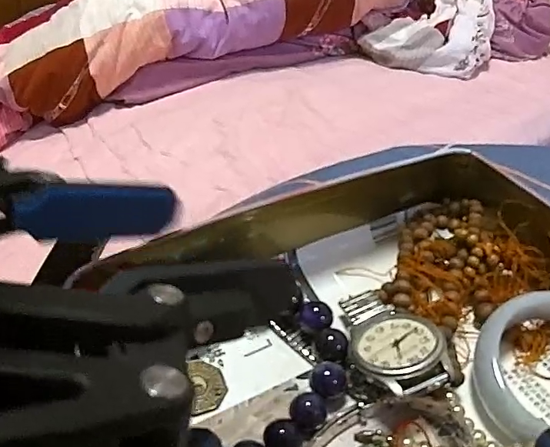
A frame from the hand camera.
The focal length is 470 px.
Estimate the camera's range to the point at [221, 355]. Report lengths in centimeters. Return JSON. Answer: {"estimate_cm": 18.2}
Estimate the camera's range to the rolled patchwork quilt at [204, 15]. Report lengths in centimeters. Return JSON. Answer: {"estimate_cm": 82.8}
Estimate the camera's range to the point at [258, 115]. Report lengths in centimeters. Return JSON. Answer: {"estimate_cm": 74.3}
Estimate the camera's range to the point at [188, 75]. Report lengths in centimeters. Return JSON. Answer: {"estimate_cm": 87.9}
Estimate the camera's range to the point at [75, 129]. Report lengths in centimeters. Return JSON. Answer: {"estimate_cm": 81.0}
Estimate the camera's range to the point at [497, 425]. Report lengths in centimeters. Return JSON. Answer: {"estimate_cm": 14.2}
